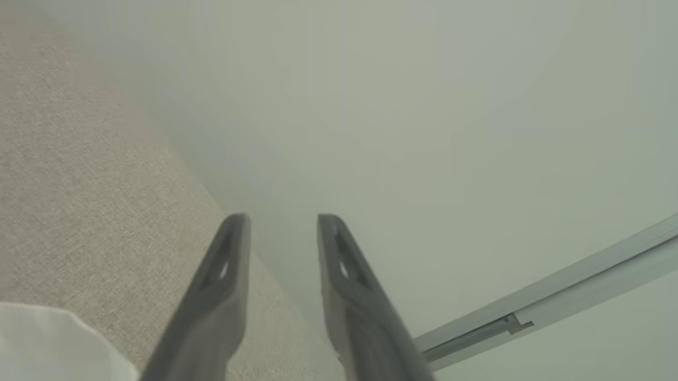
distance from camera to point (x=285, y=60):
57.4 cm
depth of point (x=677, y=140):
55.1 cm
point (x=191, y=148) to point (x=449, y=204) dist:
38.0 cm
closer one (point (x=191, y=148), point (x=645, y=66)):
point (x=645, y=66)
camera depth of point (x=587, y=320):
63.2 cm
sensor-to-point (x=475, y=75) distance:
55.5 cm
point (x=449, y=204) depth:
60.4 cm
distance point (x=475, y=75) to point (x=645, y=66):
18.9 cm
